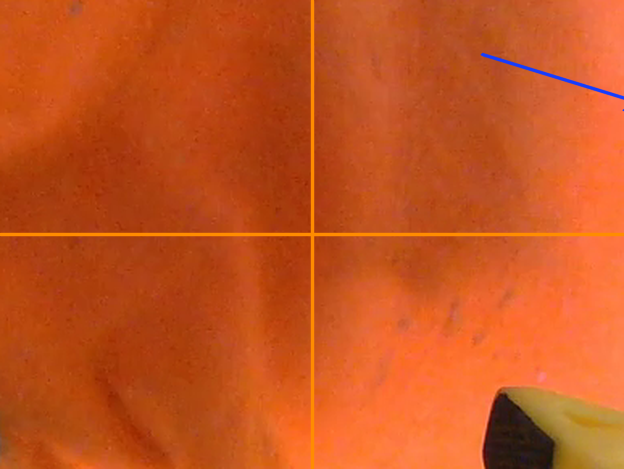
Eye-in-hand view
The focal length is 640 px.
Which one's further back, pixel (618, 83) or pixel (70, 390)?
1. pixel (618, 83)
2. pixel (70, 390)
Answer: 1
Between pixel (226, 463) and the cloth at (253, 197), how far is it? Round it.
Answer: 2 inches.
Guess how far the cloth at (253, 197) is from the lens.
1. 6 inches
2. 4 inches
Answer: 2
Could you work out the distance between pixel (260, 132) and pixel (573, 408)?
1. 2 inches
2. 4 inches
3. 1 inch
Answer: 1
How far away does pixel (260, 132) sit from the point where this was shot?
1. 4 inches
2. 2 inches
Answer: 1
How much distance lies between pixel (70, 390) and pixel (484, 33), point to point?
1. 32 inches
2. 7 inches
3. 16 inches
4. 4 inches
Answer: 4
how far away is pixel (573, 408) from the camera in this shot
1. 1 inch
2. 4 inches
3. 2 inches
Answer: 2
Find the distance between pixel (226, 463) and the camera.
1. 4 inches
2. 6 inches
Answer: 1
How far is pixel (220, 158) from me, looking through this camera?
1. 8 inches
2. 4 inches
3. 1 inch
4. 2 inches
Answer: 2
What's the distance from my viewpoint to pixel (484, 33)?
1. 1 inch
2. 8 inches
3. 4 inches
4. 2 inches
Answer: 3
